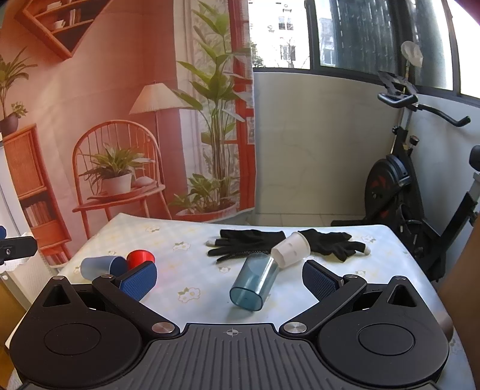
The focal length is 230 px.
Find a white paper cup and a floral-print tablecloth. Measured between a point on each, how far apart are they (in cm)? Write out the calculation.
White paper cup: at (291, 249), depth ≈ 45.2 cm
Floral-print tablecloth: at (192, 264), depth ≈ 50.0 cm
Offset across the image ≈ 21.8 cm
Depth offset = 50.0 - 45.2 = 4.8 cm
Straight-line distance = √(offset across the image² + depth offset²) = √(21.8² + 4.8²) = 22.3 cm
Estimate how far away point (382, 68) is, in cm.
117.0
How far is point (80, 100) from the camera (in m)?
0.69
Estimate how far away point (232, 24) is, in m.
0.81
